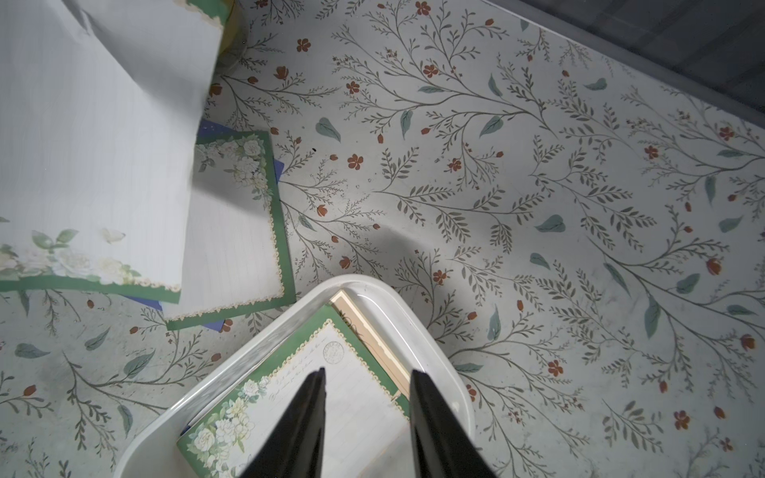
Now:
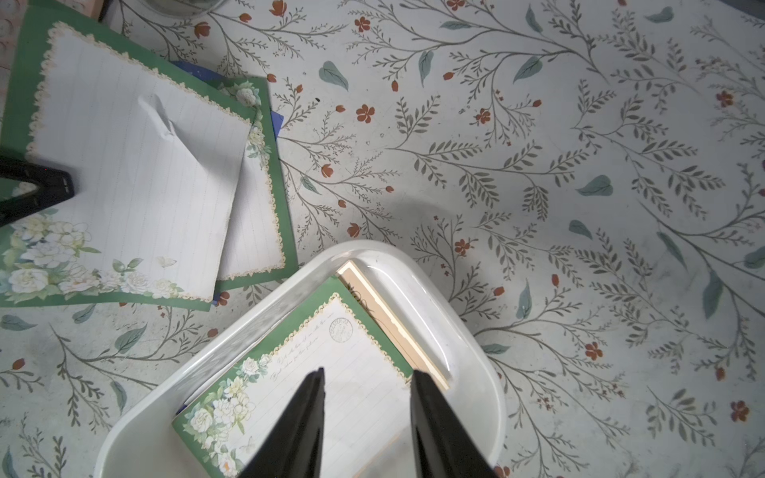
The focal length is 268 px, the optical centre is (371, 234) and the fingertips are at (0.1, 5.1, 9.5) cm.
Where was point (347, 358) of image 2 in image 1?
[339, 378]
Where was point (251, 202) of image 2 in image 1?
[254, 239]
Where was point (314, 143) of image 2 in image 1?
[311, 187]
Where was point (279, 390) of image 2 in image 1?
[277, 409]
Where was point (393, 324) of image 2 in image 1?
[380, 346]
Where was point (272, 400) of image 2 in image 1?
[270, 418]
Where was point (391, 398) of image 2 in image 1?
[379, 415]
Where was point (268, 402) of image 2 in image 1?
[266, 420]
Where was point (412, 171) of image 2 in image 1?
[395, 210]
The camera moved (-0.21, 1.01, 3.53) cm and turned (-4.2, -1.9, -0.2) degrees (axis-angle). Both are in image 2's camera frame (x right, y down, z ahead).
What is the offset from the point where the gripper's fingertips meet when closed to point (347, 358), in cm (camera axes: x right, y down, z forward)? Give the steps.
Match in image 1: (339, 378)
Lens distortion: small
Without the rotation = (339, 378) rotated by (4.2, 1.9, 0.2) degrees = (349, 353)
Disparity in y = 353 - 358 = -5 px, too small to triangulate
Estimated depth: about 22.3 cm
Right of the camera: about -2.0 cm
Down from the camera: about 9.6 cm
From the fingertips = (right, down, depth) - fingertips = (-2.0, 9.6, 22.3) - (0.1, 5.1, 9.5) = (-2.1, 4.5, 12.8) cm
Would the fingertips close on that exact spot? no
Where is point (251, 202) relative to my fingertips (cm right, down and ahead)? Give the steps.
Match in image 1: (254, 239)
Lens distortion: small, but non-square pixels can throw off triangulation
Estimated depth: about 23.7 cm
Right of the camera: about -10.6 cm
Down from the camera: about -2.6 cm
From the fingertips = (right, down, depth) - fingertips = (-10.6, -2.6, 23.7) - (0.1, 5.1, 9.5) = (-10.7, -7.7, 14.2) cm
Would the fingertips close on that exact spot? no
